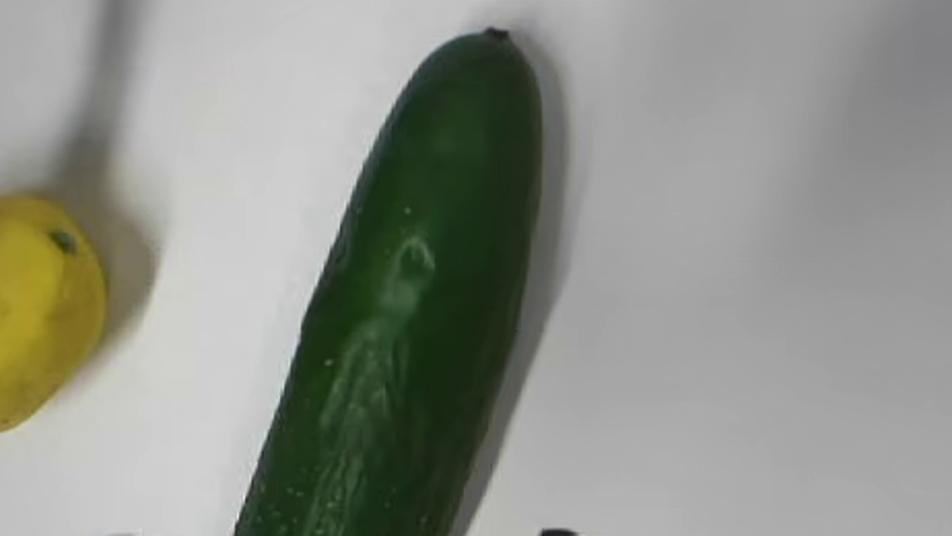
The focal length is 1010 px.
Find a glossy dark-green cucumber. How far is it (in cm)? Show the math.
Position in the image: (411, 320)
Endpoints: (289, 374), (483, 438)
Apparent span = √((483 − 289)² + (438 − 374)²) = 204 px
Actual span ≈ 4.1 cm
Distance = focal length × actual span ÷ apparent span = 1010 × 4.1 ÷ 204 = 20.3 cm
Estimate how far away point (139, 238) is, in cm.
23.1
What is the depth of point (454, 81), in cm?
18.3
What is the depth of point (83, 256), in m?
0.216
